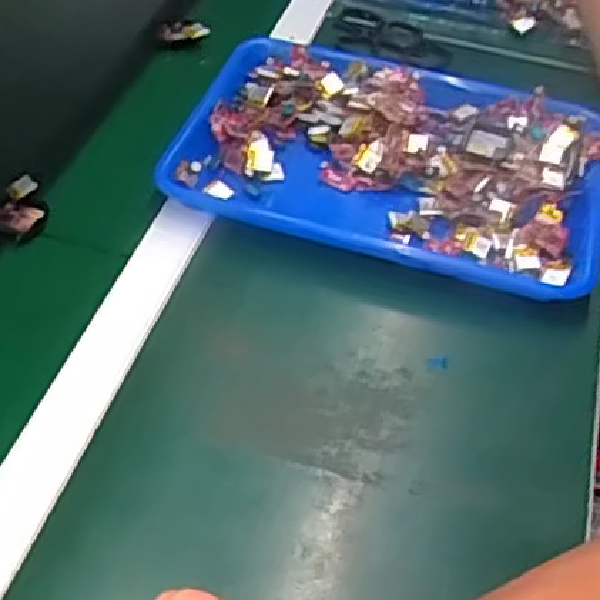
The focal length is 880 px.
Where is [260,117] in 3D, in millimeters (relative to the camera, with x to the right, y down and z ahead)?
(-34, -151, 747)

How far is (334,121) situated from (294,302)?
188 mm

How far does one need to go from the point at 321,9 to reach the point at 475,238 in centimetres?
40.1

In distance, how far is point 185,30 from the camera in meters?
0.857

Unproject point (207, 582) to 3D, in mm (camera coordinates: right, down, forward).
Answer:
(-51, 155, 469)

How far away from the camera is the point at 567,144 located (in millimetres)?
744

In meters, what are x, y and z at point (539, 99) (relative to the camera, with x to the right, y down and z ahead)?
(0.203, -0.170, 0.785)

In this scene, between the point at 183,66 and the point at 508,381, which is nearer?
the point at 508,381

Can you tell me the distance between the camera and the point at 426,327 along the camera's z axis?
62.3 cm

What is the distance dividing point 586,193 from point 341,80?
0.745 ft

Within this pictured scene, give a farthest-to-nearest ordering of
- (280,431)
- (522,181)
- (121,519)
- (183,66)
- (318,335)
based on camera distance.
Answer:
(183,66)
(522,181)
(318,335)
(280,431)
(121,519)

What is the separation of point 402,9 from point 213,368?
514mm

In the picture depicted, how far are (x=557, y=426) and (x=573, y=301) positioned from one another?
0.105 meters

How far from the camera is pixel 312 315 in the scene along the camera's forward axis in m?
0.630

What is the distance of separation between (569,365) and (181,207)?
30.1cm

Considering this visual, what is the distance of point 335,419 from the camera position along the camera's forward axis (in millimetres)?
550

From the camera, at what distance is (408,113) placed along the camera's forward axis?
0.760 metres

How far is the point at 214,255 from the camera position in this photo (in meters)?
0.675

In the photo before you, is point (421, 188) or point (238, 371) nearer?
point (238, 371)

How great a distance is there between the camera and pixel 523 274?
0.632 m

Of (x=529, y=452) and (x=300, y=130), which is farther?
(x=300, y=130)

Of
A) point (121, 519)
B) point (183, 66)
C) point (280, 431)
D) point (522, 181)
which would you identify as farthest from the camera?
point (183, 66)

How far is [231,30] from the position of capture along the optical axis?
3.702 feet
